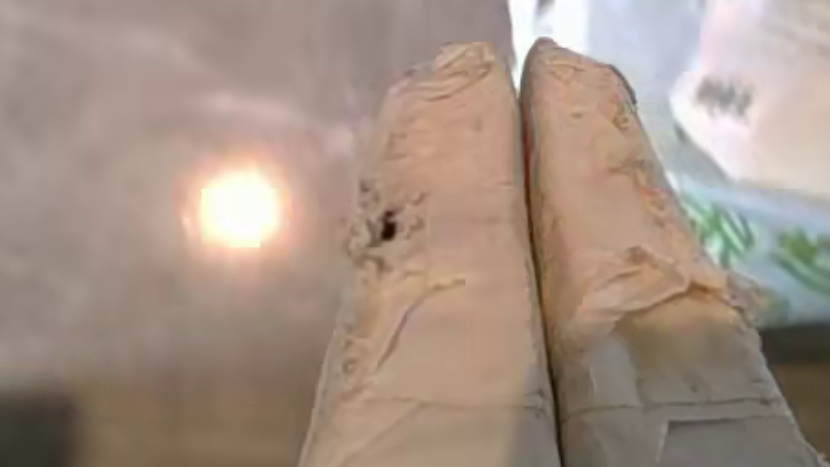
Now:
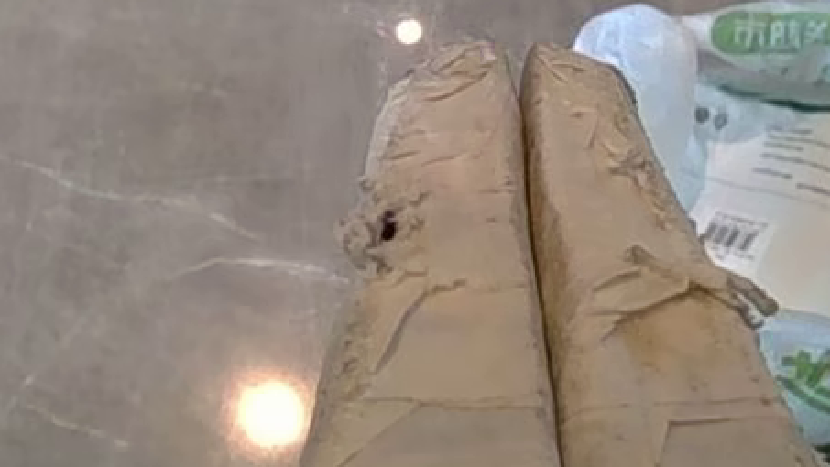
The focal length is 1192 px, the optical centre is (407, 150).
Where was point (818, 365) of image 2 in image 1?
[814, 245]
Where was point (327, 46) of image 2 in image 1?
out of view
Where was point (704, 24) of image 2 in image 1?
out of view
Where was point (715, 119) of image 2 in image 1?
out of view
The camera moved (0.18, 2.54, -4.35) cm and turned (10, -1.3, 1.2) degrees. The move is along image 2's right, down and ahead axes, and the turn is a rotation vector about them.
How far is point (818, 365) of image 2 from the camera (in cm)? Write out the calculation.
In image 1: (814, 245)
Lens distortion: small
With the camera's turn undone = (814, 245) rotated by (-10, 1.3, -1.2) degrees = (861, 452)
Parallax in y = 452 - 365 = 87 px
Pixels from centre = 452 - 150 = 302 px
Depth = (focal length * move down - pixels from centre * move ahead) / parallax = (1192 * 2.54 - 302 * (-4.35)) / 87 = (3027.68 - (-1313.7)) / 87 = 4341.38 / 87 = 49.9 cm
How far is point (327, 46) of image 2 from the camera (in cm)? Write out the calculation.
In image 1: out of view, so can't triangulate
Estimated depth: about 74.7 cm
